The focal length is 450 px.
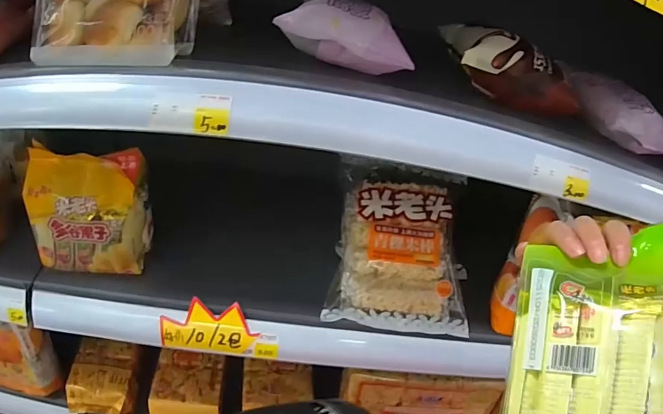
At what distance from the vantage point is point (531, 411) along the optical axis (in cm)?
23.6

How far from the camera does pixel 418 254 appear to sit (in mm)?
492

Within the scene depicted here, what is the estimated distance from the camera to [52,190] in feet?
1.293

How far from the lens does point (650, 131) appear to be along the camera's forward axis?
1.208 feet

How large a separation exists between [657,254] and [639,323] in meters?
0.058

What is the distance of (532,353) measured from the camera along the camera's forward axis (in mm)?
246

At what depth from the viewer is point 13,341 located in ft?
1.646

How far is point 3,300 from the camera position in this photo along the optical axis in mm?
436

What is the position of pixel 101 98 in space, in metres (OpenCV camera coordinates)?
(-0.179, -0.091, 0.315)

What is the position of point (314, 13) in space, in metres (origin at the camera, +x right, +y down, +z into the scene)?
(-0.017, -0.153, 0.334)

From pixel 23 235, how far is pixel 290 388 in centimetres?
45.7

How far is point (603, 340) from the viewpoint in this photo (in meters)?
0.217

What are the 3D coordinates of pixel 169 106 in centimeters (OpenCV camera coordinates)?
(-11.9, -7.7, 31.4)

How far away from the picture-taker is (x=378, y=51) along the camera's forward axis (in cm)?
33.9
